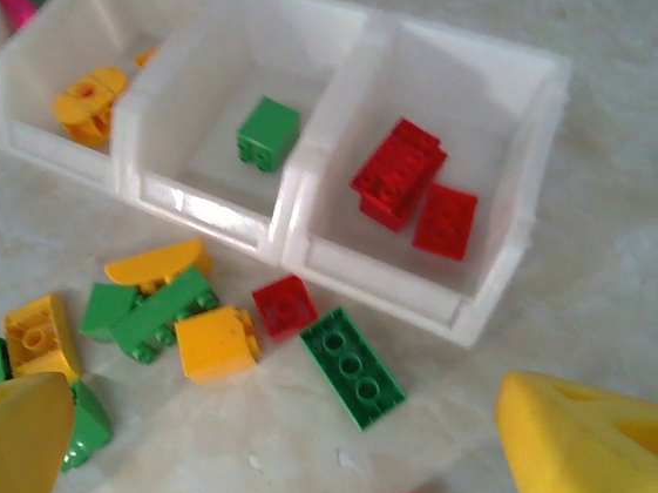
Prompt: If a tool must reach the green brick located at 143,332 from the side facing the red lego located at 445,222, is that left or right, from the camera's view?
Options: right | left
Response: right

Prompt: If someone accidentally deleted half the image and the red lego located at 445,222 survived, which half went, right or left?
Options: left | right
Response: left

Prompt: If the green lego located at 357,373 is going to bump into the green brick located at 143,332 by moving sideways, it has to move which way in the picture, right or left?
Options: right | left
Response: left

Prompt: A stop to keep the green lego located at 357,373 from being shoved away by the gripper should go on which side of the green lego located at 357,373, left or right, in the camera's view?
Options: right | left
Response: right

